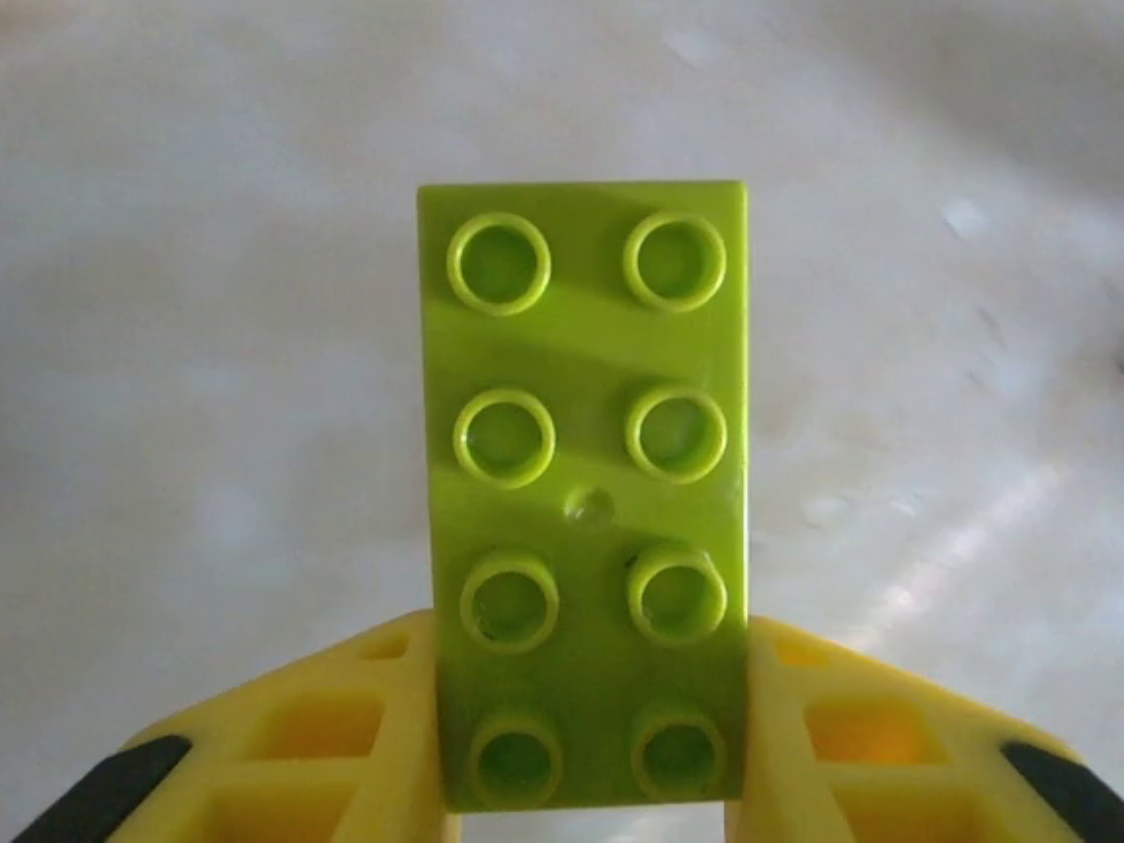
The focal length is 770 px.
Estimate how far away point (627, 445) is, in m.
0.07
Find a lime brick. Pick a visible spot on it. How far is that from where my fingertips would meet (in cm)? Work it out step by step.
Where the fingertips would meet: pixel (592, 661), depth: about 9.4 cm
Lime brick: pixel (584, 305), depth: about 7.4 cm
Ahead = object depth - fingertip depth = 7.4 - 9.4 = -2.0 cm
Right of the fingertips: about -0.1 cm
Down from the fingertips: about -4.2 cm
Straight-line distance = sqrt(ahead^2 + right^2 + down^2) = sqrt((-2.0)^2 + (-0.1)^2 + (-4.2)^2) = 4.7 cm
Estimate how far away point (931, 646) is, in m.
0.12
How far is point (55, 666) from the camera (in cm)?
11.7
